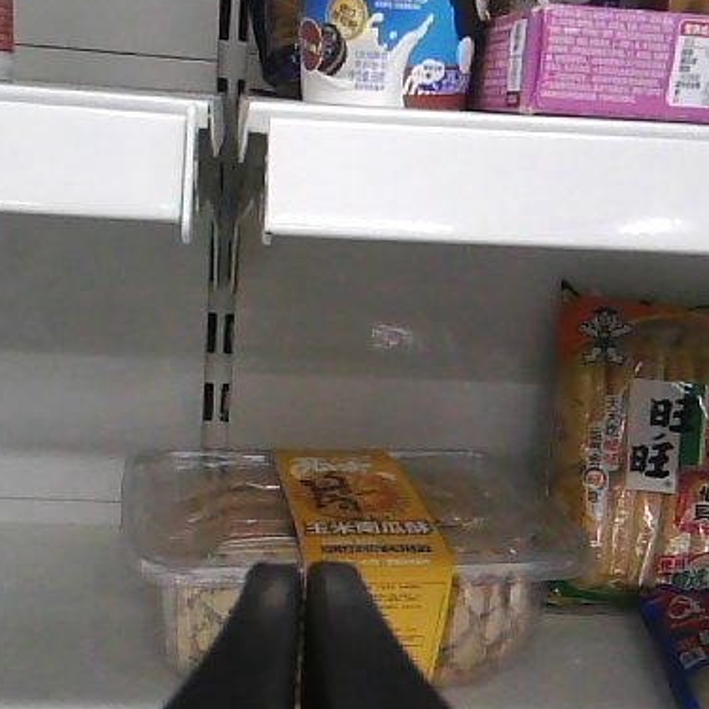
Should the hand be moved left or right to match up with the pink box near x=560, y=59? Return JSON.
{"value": "right"}
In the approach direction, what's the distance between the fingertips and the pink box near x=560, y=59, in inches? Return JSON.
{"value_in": 9.1}
